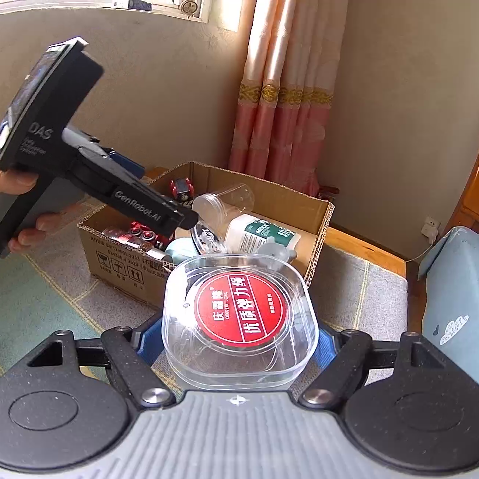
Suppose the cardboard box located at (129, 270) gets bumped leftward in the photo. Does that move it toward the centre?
No.
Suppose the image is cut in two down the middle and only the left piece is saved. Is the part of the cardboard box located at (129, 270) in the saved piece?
Yes.
